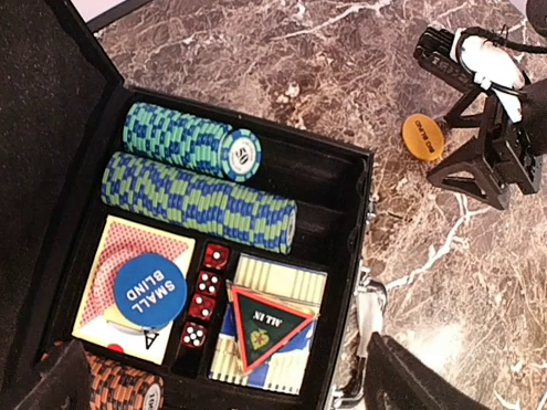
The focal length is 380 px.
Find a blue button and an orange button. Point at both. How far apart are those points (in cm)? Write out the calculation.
Blue button: at (150, 283), depth ≈ 23.4 cm
Orange button: at (422, 136), depth ≈ 33.2 cm
Gap across the image ≈ 26.3 cm
Depth gap = 33.2 − 23.4 = 9.8 cm
Distance = √(gap across the image² + depth gap²) = √(26.3² + 9.8²) = 28.1 cm
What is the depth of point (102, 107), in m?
0.276
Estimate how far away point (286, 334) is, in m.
0.231
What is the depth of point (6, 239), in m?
0.205
